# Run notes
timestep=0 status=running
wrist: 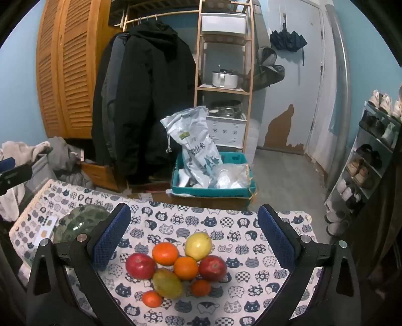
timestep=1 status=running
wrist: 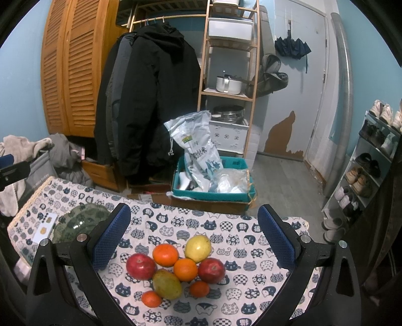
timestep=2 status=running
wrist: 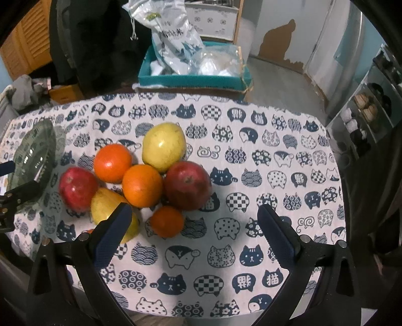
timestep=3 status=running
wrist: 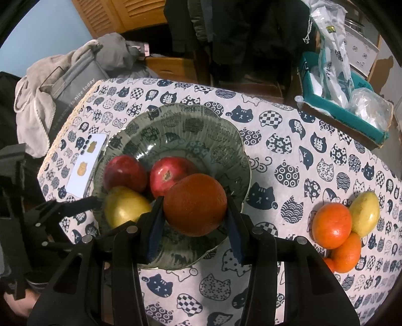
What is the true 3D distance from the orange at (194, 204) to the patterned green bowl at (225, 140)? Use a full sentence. In the real scene, the orange at (194, 204) and the patterned green bowl at (225, 140) are separated by 0.147 metres, point to point.
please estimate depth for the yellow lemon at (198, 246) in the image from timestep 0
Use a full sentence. The camera depth at the yellow lemon at (198, 246) in the image from timestep 0 is 0.334 metres.
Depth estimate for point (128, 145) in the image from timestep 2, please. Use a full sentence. Measured from the camera, point (128, 145) in the image from timestep 2 is 0.269 metres away.
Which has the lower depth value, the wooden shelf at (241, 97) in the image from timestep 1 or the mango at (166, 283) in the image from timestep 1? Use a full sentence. Out of the wooden shelf at (241, 97) in the image from timestep 1 and the mango at (166, 283) in the image from timestep 1, closest to the camera is the mango.
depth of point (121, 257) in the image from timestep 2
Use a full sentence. The depth of point (121, 257) in the image from timestep 2 is 0.178 metres.
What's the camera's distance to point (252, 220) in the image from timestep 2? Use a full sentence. Point (252, 220) in the image from timestep 2 is at a depth of 0.224 metres.
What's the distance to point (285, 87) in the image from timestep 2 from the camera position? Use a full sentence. From the lens, point (285, 87) in the image from timestep 2 is about 1.025 metres away.
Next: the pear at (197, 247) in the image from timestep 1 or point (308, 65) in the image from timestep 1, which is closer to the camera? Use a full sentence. Measured from the camera, the closer of the pear at (197, 247) in the image from timestep 1 and point (308, 65) in the image from timestep 1 is the pear at (197, 247) in the image from timestep 1.
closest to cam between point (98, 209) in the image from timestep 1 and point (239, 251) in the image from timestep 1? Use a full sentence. Of point (98, 209) in the image from timestep 1 and point (239, 251) in the image from timestep 1, the camera is closer to point (239, 251) in the image from timestep 1.
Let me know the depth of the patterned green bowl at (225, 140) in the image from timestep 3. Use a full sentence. The patterned green bowl at (225, 140) in the image from timestep 3 lies at roughly 0.220 metres from the camera.
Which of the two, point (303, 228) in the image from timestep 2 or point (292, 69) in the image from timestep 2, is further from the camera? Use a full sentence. Of the pair point (303, 228) in the image from timestep 2 and point (292, 69) in the image from timestep 2, the one farther out is point (292, 69) in the image from timestep 2.
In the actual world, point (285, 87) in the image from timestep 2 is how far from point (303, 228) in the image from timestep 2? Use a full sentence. The segment joining point (285, 87) in the image from timestep 2 and point (303, 228) in the image from timestep 2 has a length of 1.235 metres.
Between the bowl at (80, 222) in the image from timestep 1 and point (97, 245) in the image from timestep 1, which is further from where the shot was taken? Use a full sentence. When point (97, 245) in the image from timestep 1 and the bowl at (80, 222) in the image from timestep 1 are compared by camera distance, the farther is the bowl at (80, 222) in the image from timestep 1.
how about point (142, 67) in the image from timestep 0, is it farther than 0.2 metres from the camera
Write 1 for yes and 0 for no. 1
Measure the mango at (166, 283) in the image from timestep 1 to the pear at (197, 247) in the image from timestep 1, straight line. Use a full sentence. The vector from the mango at (166, 283) in the image from timestep 1 to the pear at (197, 247) in the image from timestep 1 has a length of 0.120 metres.
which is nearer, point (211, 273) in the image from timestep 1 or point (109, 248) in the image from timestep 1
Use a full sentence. Of point (211, 273) in the image from timestep 1 and point (109, 248) in the image from timestep 1, the lower depth value goes to point (109, 248) in the image from timestep 1.
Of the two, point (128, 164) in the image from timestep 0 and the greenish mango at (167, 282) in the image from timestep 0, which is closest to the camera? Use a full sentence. Of point (128, 164) in the image from timestep 0 and the greenish mango at (167, 282) in the image from timestep 0, nearest the camera position is the greenish mango at (167, 282) in the image from timestep 0.
